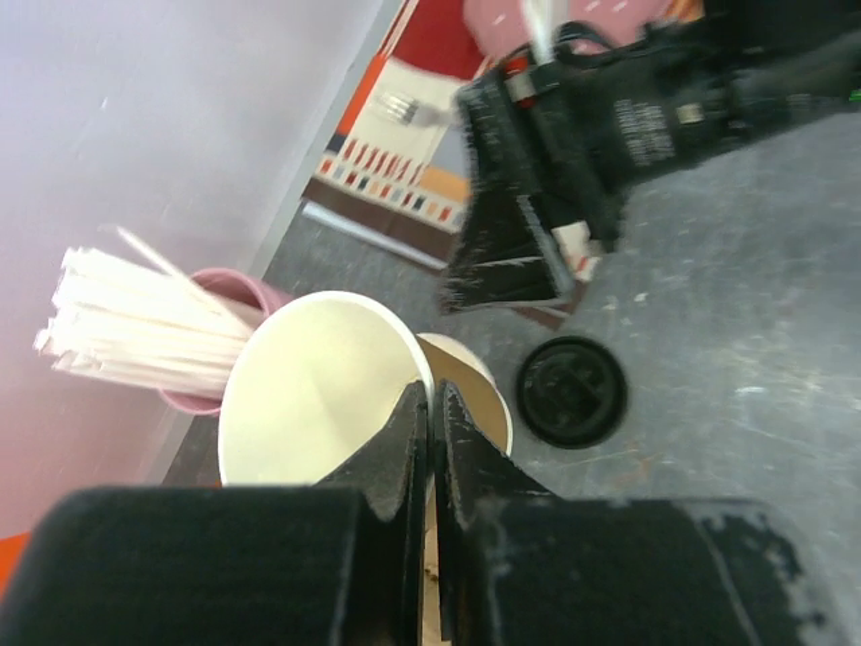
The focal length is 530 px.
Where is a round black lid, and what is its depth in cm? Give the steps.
Position in the image: (572, 386)
Endpoints: (571, 337), (571, 447)
Span in the image = 447 − 337 = 110 px
True span ≈ 8.8 cm
Depth = focal length × true span / span in the image = 530 × 8.8 / 110 = 42.4 cm
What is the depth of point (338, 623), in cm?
3.2
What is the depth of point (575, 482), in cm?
42.3
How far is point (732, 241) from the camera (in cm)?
41.9
